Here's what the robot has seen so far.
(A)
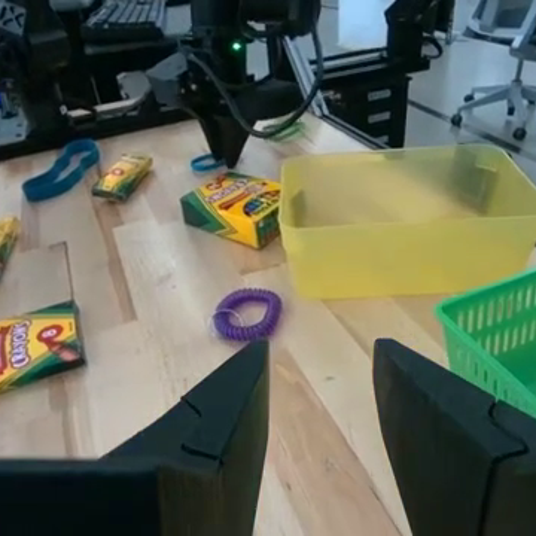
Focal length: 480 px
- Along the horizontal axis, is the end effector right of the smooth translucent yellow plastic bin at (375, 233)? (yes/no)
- No.
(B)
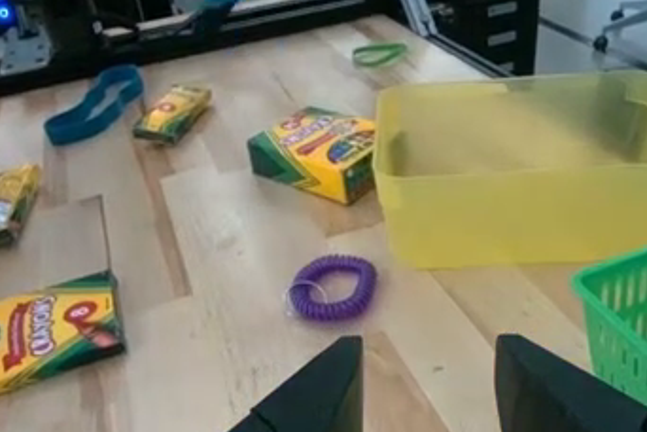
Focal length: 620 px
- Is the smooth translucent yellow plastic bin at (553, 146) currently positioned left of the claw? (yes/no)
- No.
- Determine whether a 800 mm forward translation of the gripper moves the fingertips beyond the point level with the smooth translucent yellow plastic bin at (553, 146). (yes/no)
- Yes.
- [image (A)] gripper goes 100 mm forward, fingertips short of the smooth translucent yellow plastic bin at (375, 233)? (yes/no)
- Yes.
